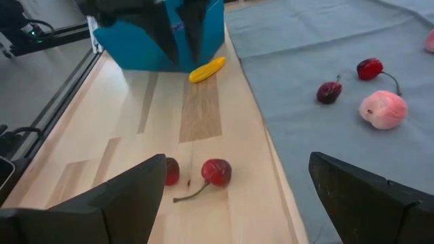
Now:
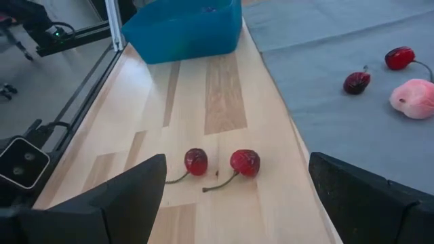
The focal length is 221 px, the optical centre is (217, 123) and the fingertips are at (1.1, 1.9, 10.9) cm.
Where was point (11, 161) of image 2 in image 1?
out of view
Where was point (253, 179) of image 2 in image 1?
[224, 189]
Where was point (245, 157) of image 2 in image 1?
[216, 167]
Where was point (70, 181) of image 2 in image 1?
[36, 191]
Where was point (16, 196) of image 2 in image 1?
out of view
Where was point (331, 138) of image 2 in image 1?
[303, 147]
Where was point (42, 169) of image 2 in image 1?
[6, 179]
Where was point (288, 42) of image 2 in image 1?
[267, 49]
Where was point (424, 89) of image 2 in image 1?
[389, 102]
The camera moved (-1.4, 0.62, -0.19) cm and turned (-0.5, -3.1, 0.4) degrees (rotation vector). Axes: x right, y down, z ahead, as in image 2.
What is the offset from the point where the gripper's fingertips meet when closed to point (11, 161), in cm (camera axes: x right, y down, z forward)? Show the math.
In image 1: out of view, so can't triangulate
Depth by eye ≈ 21.5 cm
Right of the camera ≈ -20.3 cm
Down from the camera ≈ 3.8 cm
Offset = (right, down, depth) − fingertips = (-20.3, 3.8, 21.5) − (1.1, 1.9, 10.9) = (-21.4, 1.9, 10.6) cm
Between the fingers? no
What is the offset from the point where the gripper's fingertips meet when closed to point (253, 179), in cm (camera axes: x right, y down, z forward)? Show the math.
In image 1: (224, 189)
Lens distortion: small
Corrected for the turn = (224, 189) rotated by (0.5, 3.1, -0.4) degrees = (236, 187)
Shift in x = 236 − 253 = -17 px
Pixels from centre = 236 − 217 = 19 px
Depth = (focal length × move right − pixels from centre × move ahead) / shift = (221 × (-1.4) − 19 × (-0.19)) / (-17) = (-309.4 − (-3.61)) / (-17) = -305.79 / (-17) = 18.0 cm
Right of the camera = (x − centre x) × depth / focal length = (253 − 217) × 18.0 / 221 = 2.9 cm
Down from the camera = (y − centre y) × depth / focal length = (179 − 123) × 18.0 / 221 = 4.6 cm
Offset = (right, down, depth) − fingertips = (2.9, 4.6, 18.0) − (1.1, 1.9, 10.9) = (1.8, 2.7, 7.1) cm
Between the fingers? no
